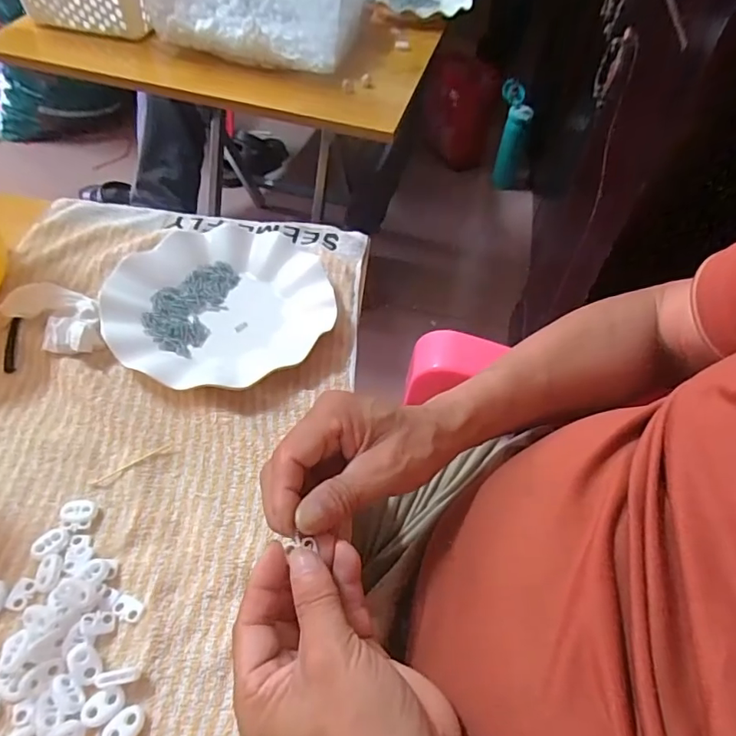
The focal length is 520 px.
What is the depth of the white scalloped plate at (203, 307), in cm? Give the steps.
Opposite edges: (98, 307), (337, 307)
Physical size ≈ 20.5 cm
Size in pixels = 337 - 98 = 239 px
Depth = focal length × physical size / size in pixels = 520 × 20.5 / 239 = 44.6 cm
